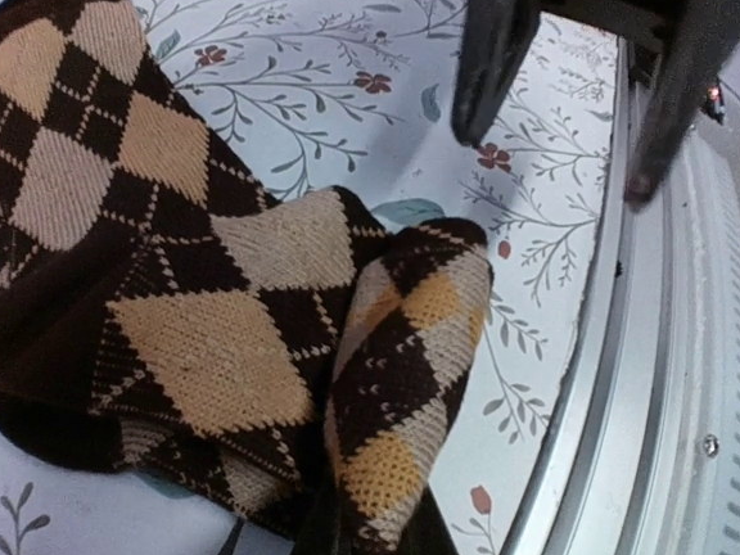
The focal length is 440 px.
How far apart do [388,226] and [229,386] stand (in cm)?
7.7

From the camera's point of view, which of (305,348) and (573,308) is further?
(573,308)

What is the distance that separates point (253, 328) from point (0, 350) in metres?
0.061

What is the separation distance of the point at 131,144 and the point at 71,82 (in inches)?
1.51

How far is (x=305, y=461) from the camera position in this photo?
9.1 cm

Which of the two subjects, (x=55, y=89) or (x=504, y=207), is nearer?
(x=55, y=89)

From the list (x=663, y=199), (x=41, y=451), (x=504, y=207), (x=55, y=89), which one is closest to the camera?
(x=41, y=451)

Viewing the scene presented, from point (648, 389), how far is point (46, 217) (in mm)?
210

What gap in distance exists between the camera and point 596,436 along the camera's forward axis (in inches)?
4.99

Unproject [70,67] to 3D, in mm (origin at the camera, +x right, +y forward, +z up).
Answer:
(-106, 117, 73)

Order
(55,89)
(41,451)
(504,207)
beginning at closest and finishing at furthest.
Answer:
(41,451) → (55,89) → (504,207)

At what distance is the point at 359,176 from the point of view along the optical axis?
152mm

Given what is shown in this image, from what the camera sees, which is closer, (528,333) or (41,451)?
(41,451)

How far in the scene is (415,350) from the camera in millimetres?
88

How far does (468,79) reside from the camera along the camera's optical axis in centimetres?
9.9

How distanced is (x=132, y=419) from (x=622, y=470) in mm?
146

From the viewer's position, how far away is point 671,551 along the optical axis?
10.9 cm

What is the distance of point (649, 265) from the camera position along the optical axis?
177mm

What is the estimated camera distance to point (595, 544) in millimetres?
107

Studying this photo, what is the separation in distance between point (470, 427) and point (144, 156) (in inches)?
4.93

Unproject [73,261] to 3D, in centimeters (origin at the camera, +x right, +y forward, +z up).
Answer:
(-7.2, 8.9, 0.3)

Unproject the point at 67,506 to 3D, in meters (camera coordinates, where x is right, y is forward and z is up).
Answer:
(-0.072, 0.078, -0.056)

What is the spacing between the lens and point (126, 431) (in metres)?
0.083
